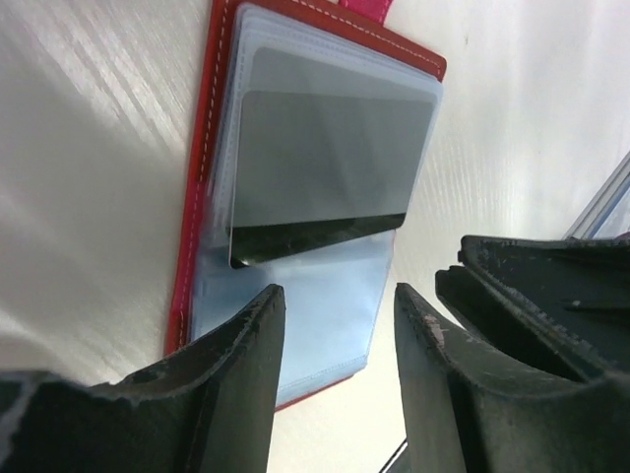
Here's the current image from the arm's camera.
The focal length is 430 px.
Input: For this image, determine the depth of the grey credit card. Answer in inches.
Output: 5.6 inches.
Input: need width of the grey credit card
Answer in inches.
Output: 2.1 inches.
